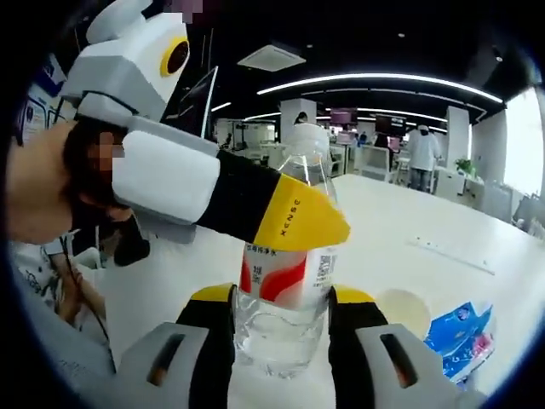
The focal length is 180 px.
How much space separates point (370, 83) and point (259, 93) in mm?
3180

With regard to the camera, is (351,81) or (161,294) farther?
(351,81)

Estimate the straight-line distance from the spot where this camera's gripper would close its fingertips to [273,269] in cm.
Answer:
4.9

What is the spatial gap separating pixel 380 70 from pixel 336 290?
432.4cm

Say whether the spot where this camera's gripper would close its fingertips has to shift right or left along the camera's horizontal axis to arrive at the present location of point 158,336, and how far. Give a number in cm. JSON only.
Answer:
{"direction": "left", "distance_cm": 5.8}

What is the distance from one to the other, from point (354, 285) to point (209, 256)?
0.269 meters

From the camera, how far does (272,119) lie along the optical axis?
207.17 inches

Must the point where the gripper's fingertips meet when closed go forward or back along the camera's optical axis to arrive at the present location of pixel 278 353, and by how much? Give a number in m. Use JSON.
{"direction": "back", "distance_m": 0.045}

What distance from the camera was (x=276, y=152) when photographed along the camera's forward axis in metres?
3.990

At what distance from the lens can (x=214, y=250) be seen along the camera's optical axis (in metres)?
0.348

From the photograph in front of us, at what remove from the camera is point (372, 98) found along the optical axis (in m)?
4.356

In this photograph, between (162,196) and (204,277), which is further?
(204,277)

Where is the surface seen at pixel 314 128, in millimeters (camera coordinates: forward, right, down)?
(107, 22, -51)

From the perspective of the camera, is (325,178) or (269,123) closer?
(325,178)

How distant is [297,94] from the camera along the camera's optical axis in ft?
16.018

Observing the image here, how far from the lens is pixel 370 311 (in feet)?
0.230

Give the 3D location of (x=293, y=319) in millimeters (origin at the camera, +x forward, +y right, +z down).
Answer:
(86, 7, 63)

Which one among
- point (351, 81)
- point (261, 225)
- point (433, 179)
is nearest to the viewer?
point (261, 225)

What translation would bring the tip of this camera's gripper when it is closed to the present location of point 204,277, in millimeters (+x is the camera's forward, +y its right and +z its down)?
(145, -139, 64)

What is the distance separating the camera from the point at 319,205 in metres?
0.063

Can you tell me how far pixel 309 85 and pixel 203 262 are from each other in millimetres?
5585

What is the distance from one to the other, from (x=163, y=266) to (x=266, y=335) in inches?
11.79

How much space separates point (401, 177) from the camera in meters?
2.406

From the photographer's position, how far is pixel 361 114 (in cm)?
474.6

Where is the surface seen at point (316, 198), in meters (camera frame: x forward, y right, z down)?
(0.061, 0.012, -0.003)

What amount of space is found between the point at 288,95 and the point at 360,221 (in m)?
5.716

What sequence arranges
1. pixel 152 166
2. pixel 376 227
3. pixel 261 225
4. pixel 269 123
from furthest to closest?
pixel 269 123 > pixel 376 227 > pixel 261 225 > pixel 152 166
